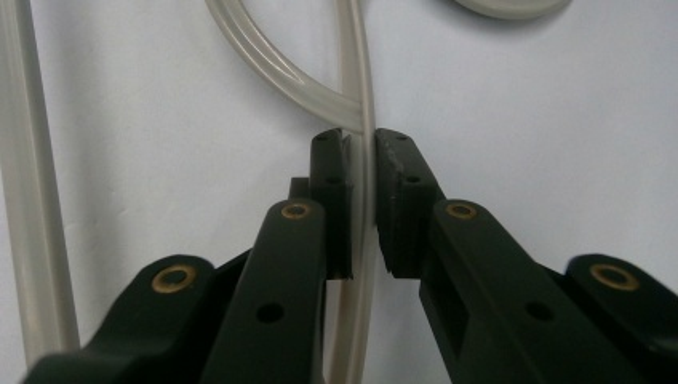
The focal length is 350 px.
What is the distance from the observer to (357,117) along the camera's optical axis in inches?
4.53

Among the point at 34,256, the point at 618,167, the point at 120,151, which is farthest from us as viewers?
the point at 618,167

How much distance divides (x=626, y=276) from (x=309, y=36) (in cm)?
11.9

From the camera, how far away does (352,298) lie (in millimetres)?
103

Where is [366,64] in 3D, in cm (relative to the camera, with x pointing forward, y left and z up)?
(12.2, -1.0, 4.5)

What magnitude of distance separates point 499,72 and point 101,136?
0.151m

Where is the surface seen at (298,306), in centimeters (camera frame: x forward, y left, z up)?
(5.5, 0.6, -1.8)

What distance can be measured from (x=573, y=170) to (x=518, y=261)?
0.096 m

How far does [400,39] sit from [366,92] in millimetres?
37

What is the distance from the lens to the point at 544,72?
14.3cm

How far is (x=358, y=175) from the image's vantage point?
0.111 metres

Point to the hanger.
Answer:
(358,88)

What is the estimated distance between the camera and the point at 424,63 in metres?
0.138

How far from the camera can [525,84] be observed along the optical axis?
141mm

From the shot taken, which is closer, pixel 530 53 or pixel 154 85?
pixel 154 85

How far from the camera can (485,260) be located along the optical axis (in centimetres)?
6.4

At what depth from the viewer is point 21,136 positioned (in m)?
0.098

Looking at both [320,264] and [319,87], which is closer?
[320,264]
